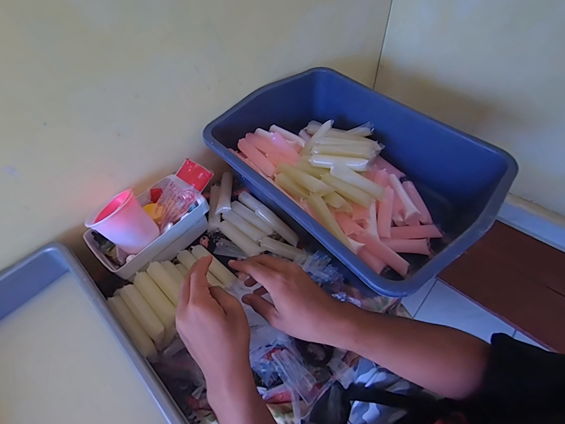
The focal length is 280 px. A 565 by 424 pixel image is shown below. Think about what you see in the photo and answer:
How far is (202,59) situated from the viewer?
49.9 centimetres

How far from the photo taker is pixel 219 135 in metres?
0.55

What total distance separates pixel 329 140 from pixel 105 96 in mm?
400

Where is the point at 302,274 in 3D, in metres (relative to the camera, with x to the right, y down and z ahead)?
(0.026, 0.082, 0.359)

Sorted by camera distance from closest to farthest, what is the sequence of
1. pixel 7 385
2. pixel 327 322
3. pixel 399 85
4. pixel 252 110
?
pixel 327 322 < pixel 7 385 < pixel 252 110 < pixel 399 85

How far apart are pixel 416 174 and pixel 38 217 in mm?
707

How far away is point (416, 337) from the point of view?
1.152 ft

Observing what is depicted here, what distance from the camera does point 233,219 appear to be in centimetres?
57.4

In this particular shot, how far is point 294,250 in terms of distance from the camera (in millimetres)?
525

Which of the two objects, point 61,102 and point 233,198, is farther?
point 233,198

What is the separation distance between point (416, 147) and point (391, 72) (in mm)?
486

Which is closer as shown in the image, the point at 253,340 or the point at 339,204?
the point at 253,340

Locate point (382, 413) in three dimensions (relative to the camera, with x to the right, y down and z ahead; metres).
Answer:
(0.171, 0.344, 0.473)

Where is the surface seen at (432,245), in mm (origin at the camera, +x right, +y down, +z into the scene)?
(281, 63, 517)

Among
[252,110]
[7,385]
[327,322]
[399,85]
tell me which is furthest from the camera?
[399,85]

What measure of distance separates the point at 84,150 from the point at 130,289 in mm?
229

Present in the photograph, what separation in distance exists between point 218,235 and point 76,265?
23.7 cm

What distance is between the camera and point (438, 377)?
35.5cm

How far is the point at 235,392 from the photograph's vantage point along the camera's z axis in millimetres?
300

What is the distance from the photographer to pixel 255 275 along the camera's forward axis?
1.199 ft

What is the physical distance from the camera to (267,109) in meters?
0.63

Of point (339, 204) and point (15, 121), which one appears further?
point (339, 204)

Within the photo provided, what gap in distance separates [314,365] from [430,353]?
17.1 centimetres
